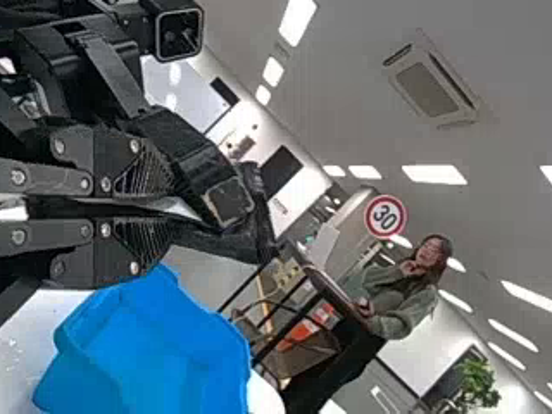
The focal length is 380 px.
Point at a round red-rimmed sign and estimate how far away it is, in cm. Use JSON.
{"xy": [387, 214], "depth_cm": 401.9}
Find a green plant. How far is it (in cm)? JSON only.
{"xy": [478, 395], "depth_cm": 655.7}
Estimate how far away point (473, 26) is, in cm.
236.7
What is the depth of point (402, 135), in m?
4.139
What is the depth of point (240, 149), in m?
7.027
